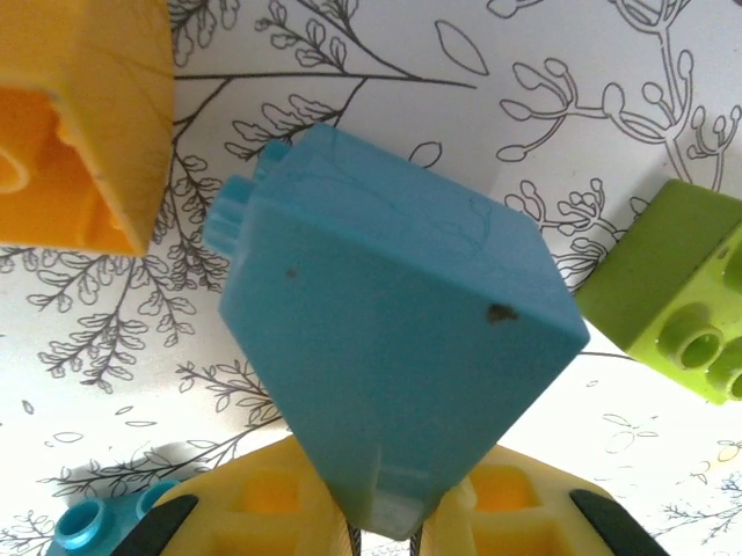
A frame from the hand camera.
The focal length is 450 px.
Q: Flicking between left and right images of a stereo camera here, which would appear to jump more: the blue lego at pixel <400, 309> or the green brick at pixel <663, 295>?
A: The blue lego.
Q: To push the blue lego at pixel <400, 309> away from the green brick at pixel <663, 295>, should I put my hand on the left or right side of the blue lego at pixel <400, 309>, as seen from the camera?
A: Right.
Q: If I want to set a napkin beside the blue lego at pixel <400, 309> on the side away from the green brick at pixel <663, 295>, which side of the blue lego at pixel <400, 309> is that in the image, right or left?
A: Left.
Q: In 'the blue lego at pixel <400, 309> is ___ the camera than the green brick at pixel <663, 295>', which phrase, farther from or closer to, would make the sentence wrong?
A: Farther from.
